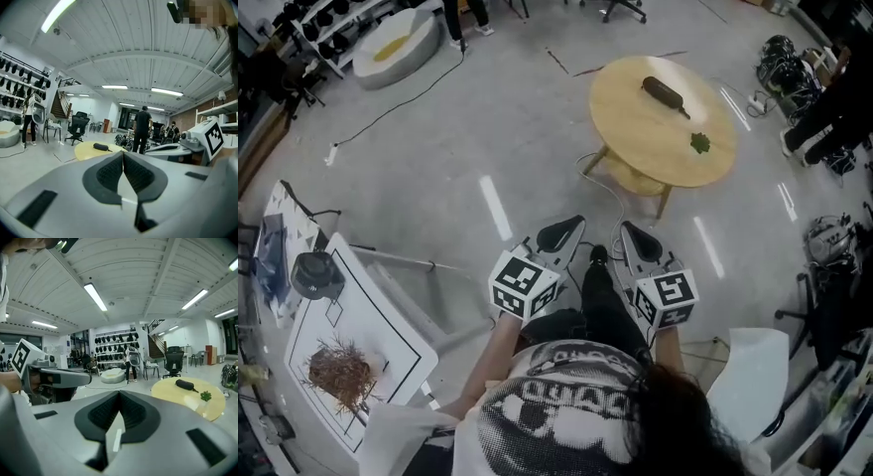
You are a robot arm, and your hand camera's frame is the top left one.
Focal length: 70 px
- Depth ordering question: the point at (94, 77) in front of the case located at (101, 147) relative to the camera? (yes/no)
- no
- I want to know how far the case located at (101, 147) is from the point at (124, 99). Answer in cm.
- 476.0 centimetres
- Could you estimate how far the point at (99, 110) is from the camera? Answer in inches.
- 192.5 inches
